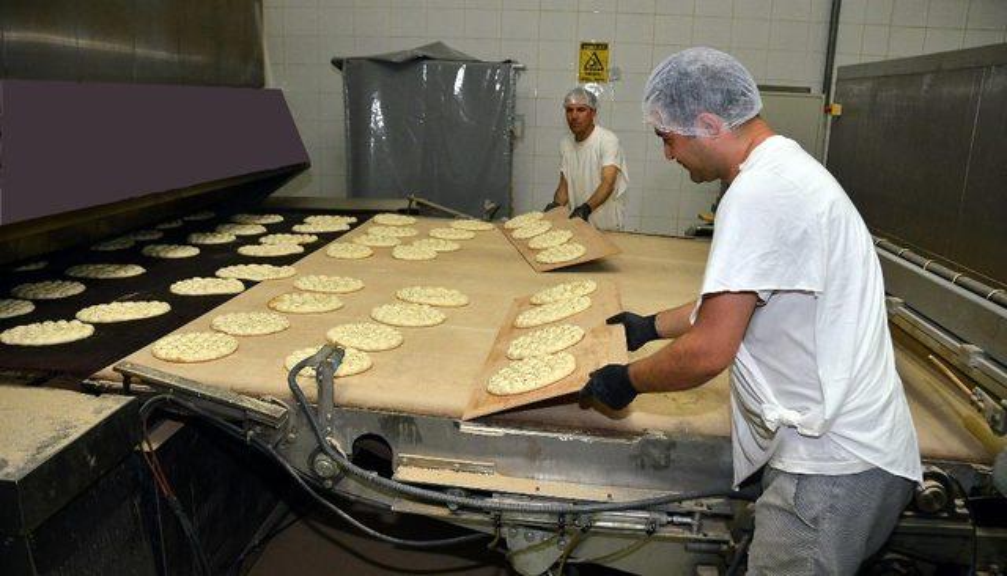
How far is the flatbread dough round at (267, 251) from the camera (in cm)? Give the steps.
Opposite edges: (237, 251), (304, 249)
Real span ~ 34.9 cm
Apparent span = sqrt((304 - 237)**2 + (251 - 249)**2) = 67 px
Focal length ~ 710 px
Depth = focal length * real span / apparent span = 710 * 34.9 / 67 = 369.8 cm
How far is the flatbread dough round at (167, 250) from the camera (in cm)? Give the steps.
Opposite edges: (142, 251), (200, 251)
Real span ~ 29.3 cm
Apparent span = 200 - 142 = 58 px
Depth = focal length * real span / apparent span = 710 * 29.3 / 58 = 358.7 cm
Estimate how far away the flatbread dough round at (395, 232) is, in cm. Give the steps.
Opposite edges: (365, 231), (419, 232)
Real span ~ 31.8 cm
Apparent span = sqrt((419 - 365)**2 + (232 - 231)**2) = 54 px
Depth = focal length * real span / apparent span = 710 * 31.8 / 54 = 418.1 cm
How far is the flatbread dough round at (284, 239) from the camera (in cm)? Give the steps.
Opposite edges: (260, 237), (317, 239)
Real span ~ 31.9 cm
Apparent span = sqrt((317 - 260)**2 + (239 - 237)**2) = 57 px
Depth = focal length * real span / apparent span = 710 * 31.9 / 57 = 397.4 cm
